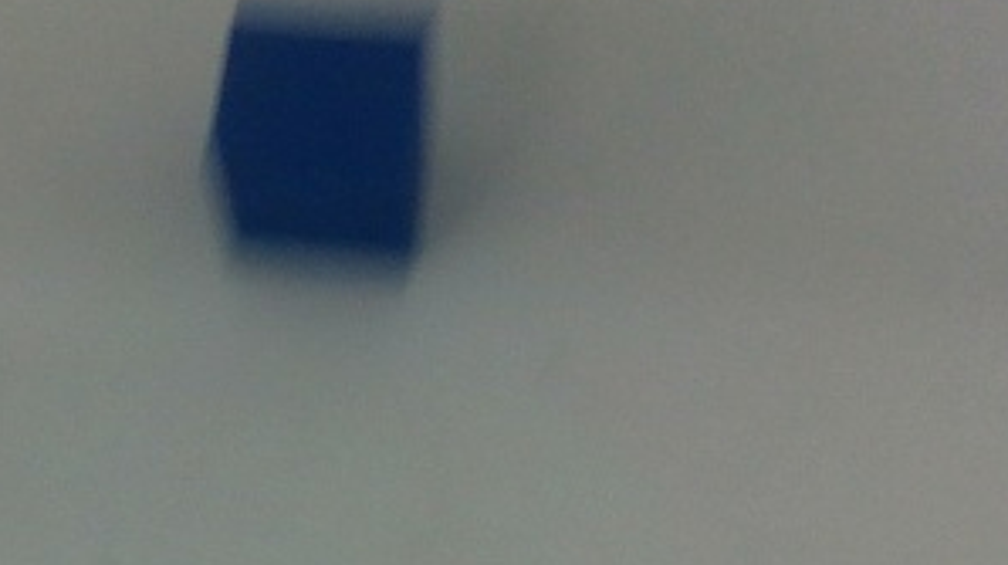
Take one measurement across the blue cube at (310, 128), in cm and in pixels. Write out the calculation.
Real span ≈ 5.1 cm
Opposite edges: (215, 123), (428, 136)
Apparent span = √((428 - 215)² + (136 - 123)²) = 213 px
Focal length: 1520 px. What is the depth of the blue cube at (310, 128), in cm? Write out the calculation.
Distance = focal length · real span / apparent span = 1520 · 5.1 / 213 = 36.4 cm
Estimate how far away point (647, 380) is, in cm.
38.8
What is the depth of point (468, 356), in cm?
39.4
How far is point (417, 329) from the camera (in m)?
0.398
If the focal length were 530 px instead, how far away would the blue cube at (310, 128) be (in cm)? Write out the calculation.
Distance = focal length · real span / apparent span = 530 · 5.1 / 213 = 12.7 cm
